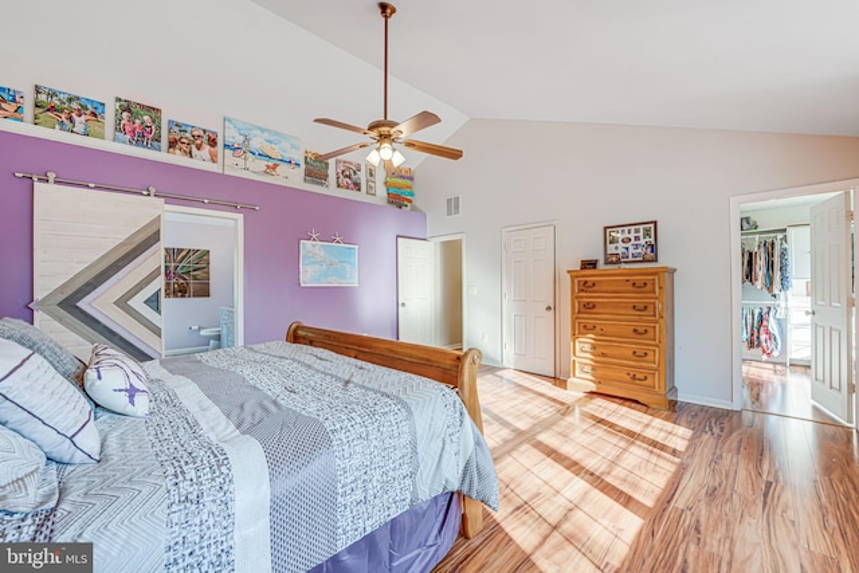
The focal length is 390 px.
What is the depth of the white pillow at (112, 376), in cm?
139.2
